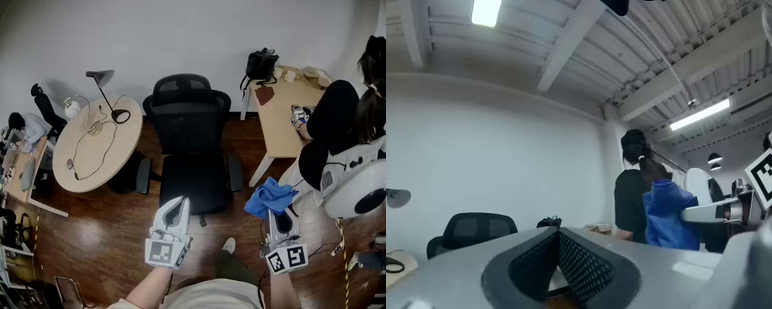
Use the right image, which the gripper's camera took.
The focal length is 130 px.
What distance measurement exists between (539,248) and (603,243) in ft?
0.14

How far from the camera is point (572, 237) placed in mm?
87

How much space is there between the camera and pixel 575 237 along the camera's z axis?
88mm

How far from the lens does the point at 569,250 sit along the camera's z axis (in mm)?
84

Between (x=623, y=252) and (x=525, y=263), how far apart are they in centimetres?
6.0

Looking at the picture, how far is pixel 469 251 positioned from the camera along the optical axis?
49mm

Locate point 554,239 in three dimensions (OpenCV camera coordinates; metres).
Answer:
(-0.017, 0.067, 0.091)

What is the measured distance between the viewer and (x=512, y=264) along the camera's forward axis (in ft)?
0.16

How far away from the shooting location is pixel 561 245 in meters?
0.09

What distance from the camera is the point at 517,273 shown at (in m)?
0.05

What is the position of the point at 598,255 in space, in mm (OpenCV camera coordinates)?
(14, 57, 65)

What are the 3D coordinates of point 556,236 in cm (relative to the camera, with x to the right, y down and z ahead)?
(-1.6, 6.5, 9.3)

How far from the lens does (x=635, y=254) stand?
6.6 centimetres

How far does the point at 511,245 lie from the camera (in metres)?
0.07
